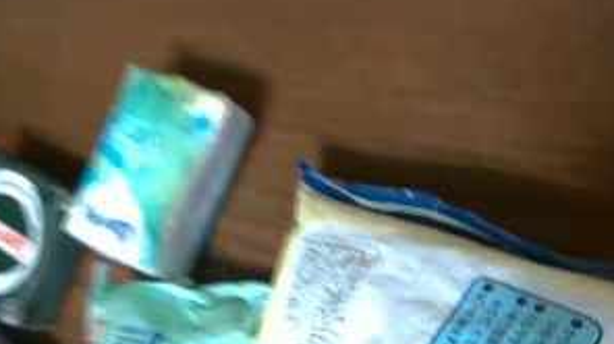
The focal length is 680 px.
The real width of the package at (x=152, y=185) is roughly 5.2 centimeters.
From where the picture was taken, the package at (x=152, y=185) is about 25.0 centimeters away.
